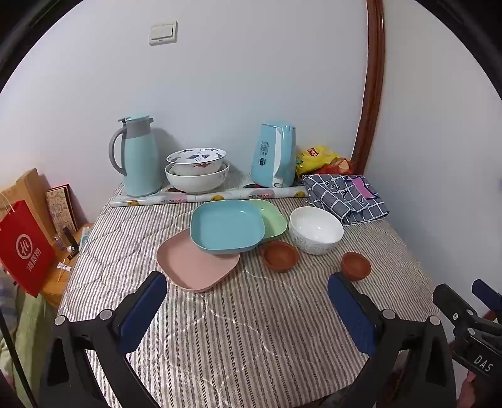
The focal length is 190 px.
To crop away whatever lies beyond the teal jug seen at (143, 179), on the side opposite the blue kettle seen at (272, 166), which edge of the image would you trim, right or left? Left.
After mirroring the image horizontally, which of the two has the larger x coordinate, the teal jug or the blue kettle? The teal jug.
